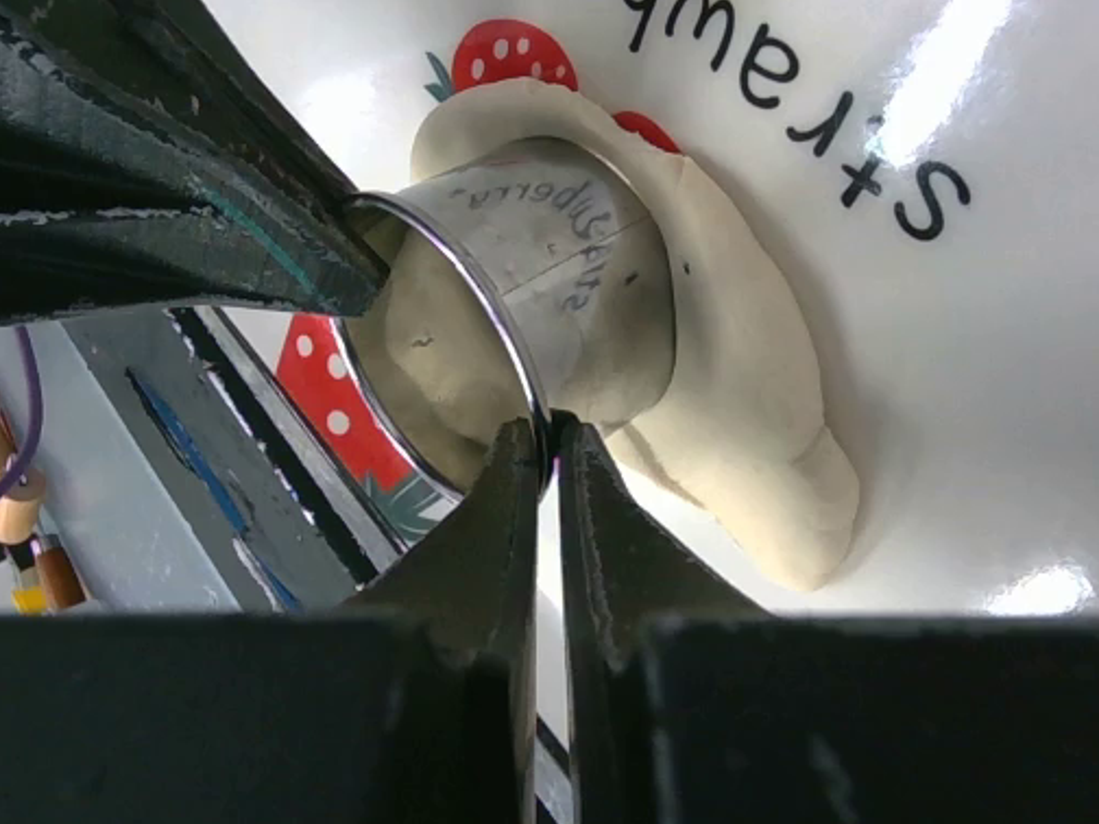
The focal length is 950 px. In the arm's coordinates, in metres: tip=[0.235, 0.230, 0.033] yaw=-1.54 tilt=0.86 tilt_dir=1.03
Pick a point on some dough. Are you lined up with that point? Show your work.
Dough: pixel (733, 443)
Where the gripper would land if lowered straight down: (633, 398)
Error right in the image ≈ 0.018 m
Error up in the image ≈ -0.003 m
Image right, in the arm's axes = (cos(yaw), sin(yaw)) = (cos(-1.54), sin(-1.54)) = (0.031, -1.000)
Image up, in the arm's axes = (-sin(yaw), cos(yaw)) = (1.000, 0.031)
Move = error right × image right + error up × image up = 0.018 × (0.031, -1.000) + (-0.003) × (1.000, 0.031) = (-0.002, -0.018) m
Goal = tip + move = (0.235, 0.230) + (-0.002, -0.018) = (0.233, 0.212) m
Distance to move = √((-0.002)² + (-0.018)²) = 0.018 m
Lined up (within 0.02 m)? 0.018 < 0.02, so yes
